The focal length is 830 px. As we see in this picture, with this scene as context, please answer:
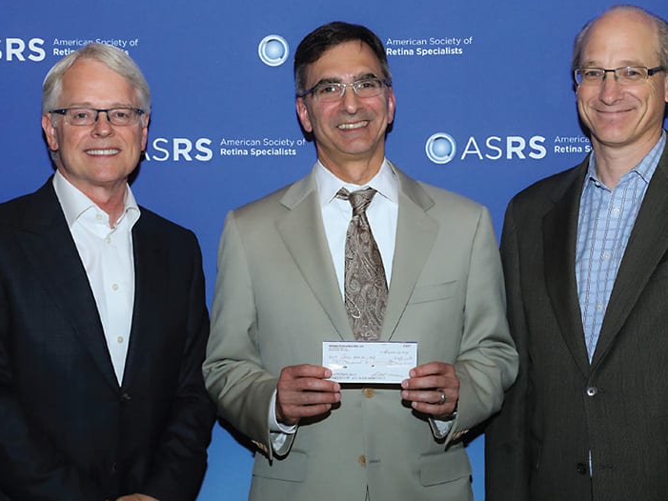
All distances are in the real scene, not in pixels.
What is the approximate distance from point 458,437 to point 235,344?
2.89 ft

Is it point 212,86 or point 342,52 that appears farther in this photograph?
point 212,86

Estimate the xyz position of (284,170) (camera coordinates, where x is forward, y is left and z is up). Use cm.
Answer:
(392, 23, 37)

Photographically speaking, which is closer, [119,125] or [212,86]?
[119,125]

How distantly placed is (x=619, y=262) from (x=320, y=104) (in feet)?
4.05

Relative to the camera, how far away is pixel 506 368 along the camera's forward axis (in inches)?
118

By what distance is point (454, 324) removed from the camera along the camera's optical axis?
3.03 m

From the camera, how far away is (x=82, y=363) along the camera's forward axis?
2.99 m

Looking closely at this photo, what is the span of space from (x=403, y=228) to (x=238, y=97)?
1.26 meters

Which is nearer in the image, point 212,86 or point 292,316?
point 292,316

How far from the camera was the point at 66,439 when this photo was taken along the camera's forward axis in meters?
3.01

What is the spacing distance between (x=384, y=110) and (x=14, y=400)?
1.68 meters

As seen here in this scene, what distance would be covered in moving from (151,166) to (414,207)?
4.69 ft

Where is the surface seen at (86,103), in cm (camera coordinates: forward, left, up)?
(315, 92, 55)

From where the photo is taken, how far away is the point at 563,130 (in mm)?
3830

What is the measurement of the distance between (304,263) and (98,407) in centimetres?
89

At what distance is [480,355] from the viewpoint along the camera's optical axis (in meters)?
3.01

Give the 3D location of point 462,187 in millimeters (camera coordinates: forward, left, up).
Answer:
(3878, -604, 298)

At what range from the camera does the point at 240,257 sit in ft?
10.2

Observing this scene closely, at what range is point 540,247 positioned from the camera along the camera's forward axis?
10.2 feet

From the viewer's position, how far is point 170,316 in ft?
10.4
